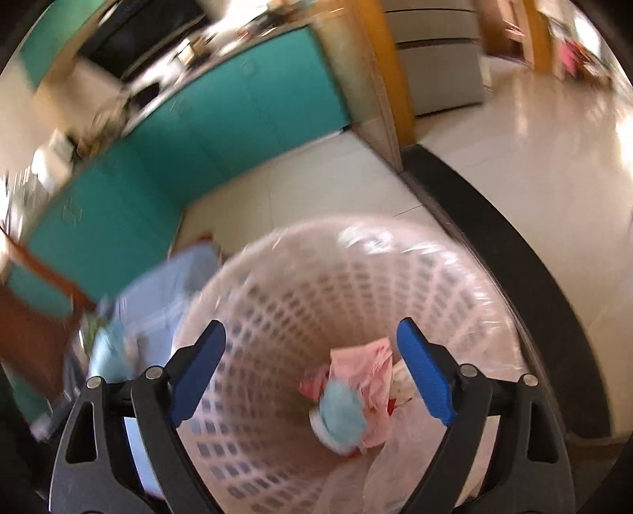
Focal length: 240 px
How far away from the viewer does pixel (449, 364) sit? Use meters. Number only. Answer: 0.073
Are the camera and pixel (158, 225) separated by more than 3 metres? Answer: No.
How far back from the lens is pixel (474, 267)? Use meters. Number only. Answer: 0.143
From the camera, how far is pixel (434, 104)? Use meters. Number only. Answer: 1.158
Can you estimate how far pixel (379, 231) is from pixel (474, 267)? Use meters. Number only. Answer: 0.087
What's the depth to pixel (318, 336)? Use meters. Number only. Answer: 0.317
